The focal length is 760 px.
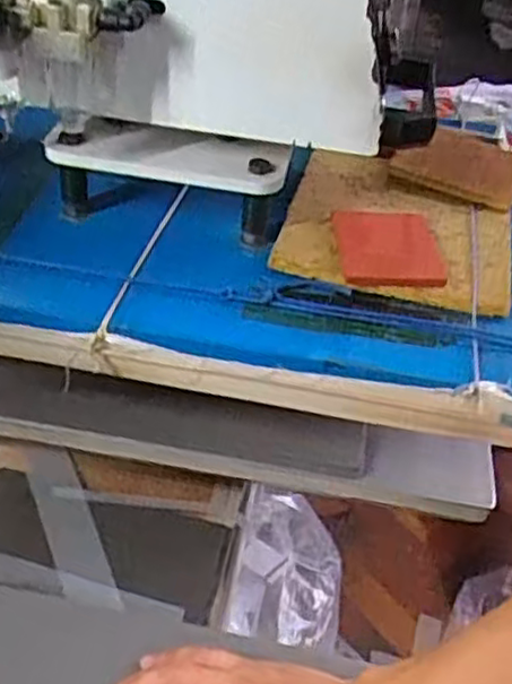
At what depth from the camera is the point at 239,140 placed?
573 mm

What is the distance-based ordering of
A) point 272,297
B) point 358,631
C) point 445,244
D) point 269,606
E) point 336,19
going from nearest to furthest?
point 336,19, point 272,297, point 445,244, point 269,606, point 358,631

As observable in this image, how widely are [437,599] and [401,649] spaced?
16.1 centimetres

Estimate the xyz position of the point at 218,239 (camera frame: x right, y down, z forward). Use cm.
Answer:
(-3.1, -8.6, 62.3)

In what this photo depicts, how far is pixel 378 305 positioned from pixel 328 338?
55 millimetres

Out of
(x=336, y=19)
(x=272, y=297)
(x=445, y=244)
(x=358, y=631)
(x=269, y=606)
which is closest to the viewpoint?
(x=336, y=19)

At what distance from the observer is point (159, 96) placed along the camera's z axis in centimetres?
54.8

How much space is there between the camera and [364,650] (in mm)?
1499

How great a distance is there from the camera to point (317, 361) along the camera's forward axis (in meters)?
0.533

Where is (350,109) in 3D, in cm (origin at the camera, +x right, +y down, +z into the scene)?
(6.9, -16.9, 54.0)

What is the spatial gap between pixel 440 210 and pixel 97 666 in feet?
1.472

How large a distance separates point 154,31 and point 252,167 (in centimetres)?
12.7

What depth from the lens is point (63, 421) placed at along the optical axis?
25.79 inches

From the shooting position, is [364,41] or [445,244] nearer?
[364,41]

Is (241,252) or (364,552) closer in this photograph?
(241,252)

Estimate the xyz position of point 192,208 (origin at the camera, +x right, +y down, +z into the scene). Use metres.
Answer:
(-0.054, -0.114, 0.638)

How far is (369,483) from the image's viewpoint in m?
0.638

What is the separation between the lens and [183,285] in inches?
22.51

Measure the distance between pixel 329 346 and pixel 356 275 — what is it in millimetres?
73

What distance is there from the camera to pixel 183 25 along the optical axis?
508 millimetres

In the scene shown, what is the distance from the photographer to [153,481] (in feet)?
2.355

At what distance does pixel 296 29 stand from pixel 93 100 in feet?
0.530
